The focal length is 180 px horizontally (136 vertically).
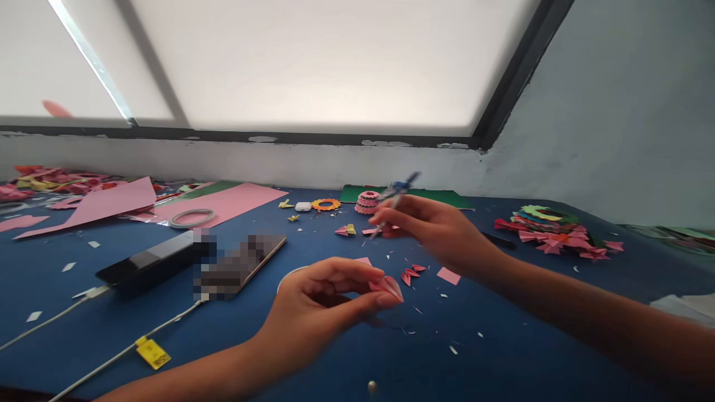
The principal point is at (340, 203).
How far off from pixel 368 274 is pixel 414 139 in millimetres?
563

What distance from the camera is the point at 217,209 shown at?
0.490 metres

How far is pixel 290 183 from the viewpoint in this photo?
0.687 metres

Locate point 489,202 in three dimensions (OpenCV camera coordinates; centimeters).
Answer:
(49.3, -0.4, 59.7)

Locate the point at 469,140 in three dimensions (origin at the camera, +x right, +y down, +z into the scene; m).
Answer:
(0.394, -0.251, 0.550)

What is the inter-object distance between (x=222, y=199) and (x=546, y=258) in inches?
31.33

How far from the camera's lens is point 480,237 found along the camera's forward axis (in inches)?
6.09

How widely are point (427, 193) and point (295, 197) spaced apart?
0.457m

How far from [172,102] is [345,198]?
2.137 feet

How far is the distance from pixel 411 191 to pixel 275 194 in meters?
0.475

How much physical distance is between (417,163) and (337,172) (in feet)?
0.891

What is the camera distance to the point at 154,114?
1.914ft

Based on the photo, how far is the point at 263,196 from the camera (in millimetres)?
584

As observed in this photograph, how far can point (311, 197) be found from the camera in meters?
0.576

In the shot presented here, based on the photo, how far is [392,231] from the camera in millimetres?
194

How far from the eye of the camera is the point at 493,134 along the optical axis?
0.524 meters

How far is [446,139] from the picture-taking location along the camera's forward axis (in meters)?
0.549

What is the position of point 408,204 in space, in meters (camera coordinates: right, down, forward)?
(0.073, 0.002, 0.193)
